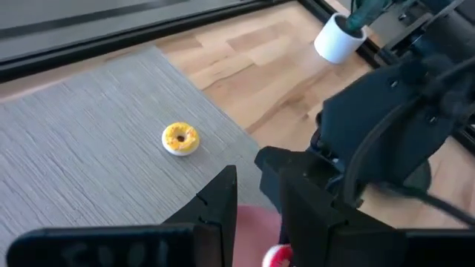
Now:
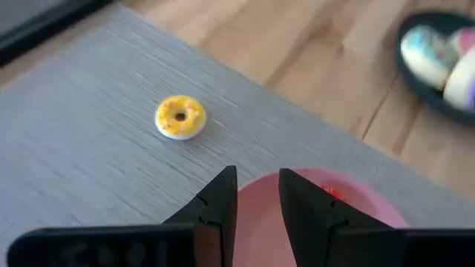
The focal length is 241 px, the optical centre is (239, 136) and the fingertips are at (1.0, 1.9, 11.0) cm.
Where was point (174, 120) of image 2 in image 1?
[176, 140]
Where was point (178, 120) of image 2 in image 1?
[179, 140]
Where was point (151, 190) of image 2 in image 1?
[148, 187]
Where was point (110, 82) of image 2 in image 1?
[132, 100]
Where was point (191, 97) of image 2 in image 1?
[191, 126]
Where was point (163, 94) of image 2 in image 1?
[170, 119]
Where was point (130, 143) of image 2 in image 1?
[137, 148]
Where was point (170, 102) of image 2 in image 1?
[176, 126]
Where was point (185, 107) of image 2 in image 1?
[186, 132]
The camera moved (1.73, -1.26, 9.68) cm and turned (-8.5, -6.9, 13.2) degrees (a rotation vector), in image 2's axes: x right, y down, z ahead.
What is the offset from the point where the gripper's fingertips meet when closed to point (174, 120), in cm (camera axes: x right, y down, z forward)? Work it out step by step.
Match in image 1: (176, 140)
Lens distortion: small
Without the rotation = (176, 140) rotated by (8.5, 6.9, -13.2) degrees = (204, 115)
Parallax in x = 204 − 174 = 30 px
Pixels from centre = 204 − 239 = -35 px
Depth = (focal length × move right − pixels from centre × move ahead) / parallax = (241 × 1.73 − (-35) × 9.68) / 30 = (416.93 − (-338.8)) / 30 = 755.73 / 30 = 25.2 cm
Right of the camera = (x − centre x) × depth / focal length = (174 − 239) × 25.2 / 241 = -6.8 cm
Down from the camera = (y − centre y) × depth / focal length = (120 − 136) × 25.2 / 241 = -1.7 cm
Offset = (right, down, depth) − fingertips = (-6.8, -1.7, 25.2) − (1.0, 1.9, 11.0) = (-7.8, -3.6, 14.2) cm
Would closing now pinch that exact spot? no
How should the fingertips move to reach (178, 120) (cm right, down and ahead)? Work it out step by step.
Match in image 1: (179, 140)
Lens distortion: small
Without the rotation = (179, 140) rotated by (8.5, 6.9, -13.2) degrees = (207, 115)
Parallax in x = 207 − 178 = 29 px
Pixels from centre = 207 − 239 = -32 px
Depth = (focal length × move right − pixels from centre × move ahead) / parallax = (241 × 1.73 − (-32) × 9.68) / 29 = (416.93 − (-309.76)) / 29 = 726.69 / 29 = 25.1 cm
Right of the camera = (x − centre x) × depth / focal length = (178 − 239) × 25.1 / 241 = -6.4 cm
Down from the camera = (y − centre y) × depth / focal length = (120 − 136) × 25.1 / 241 = -1.7 cm
Offset = (right, down, depth) − fingertips = (-6.4, -1.7, 25.1) − (1.0, 1.9, 11.0) = (-7.4, -3.6, 14.1) cm
Would closing now pinch that exact spot? no
